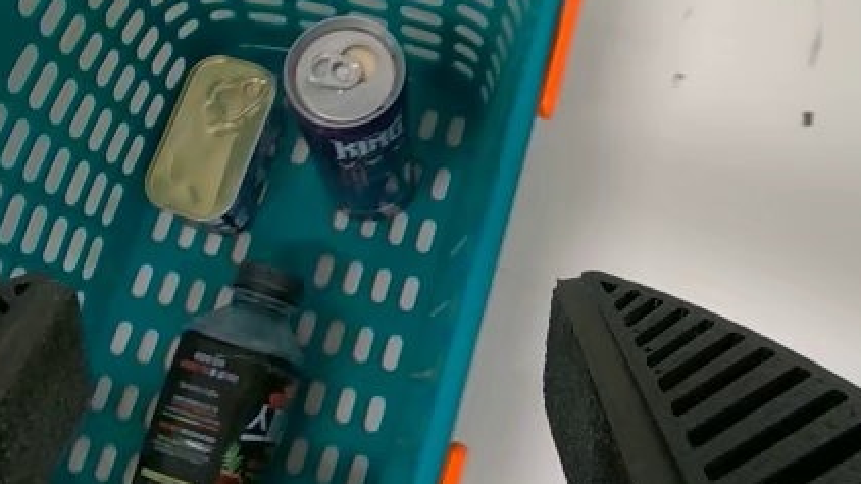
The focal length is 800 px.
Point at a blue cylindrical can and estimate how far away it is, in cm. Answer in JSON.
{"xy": [351, 121], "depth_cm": 35.3}
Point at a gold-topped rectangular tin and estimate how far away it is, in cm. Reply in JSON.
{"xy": [211, 143], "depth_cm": 46.7}
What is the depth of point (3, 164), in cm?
39.0
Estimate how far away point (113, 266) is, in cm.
49.2
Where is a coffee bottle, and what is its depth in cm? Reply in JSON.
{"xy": [209, 450], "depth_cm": 40.1}
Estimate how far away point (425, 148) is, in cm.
50.4
